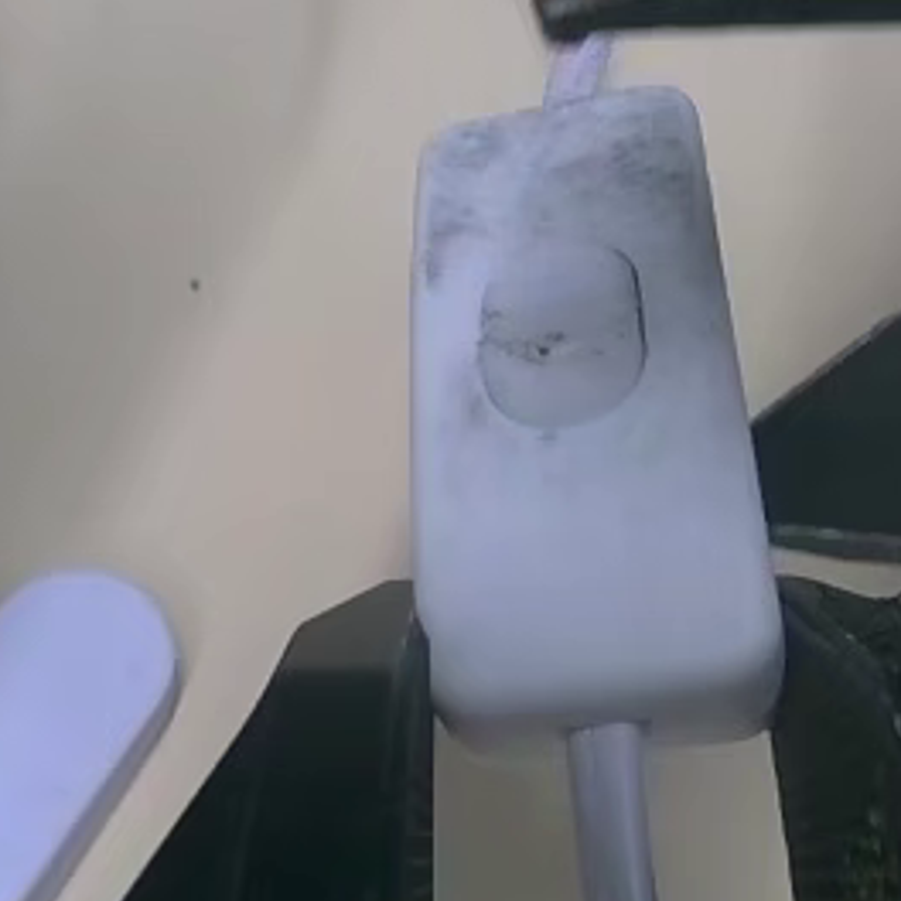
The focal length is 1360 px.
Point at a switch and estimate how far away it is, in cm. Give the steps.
Location: (588, 407)
Opposite edges: (482, 334), (643, 334)
Size in the image = 643 - 482 = 161 px
Physical size ≈ 1.2 cm
Depth = focal length × physical size / size in the image = 1360 × 1.2 / 161 = 10.1 cm
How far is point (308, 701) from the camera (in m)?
0.081
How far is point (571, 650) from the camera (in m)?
0.092
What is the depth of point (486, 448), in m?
0.101
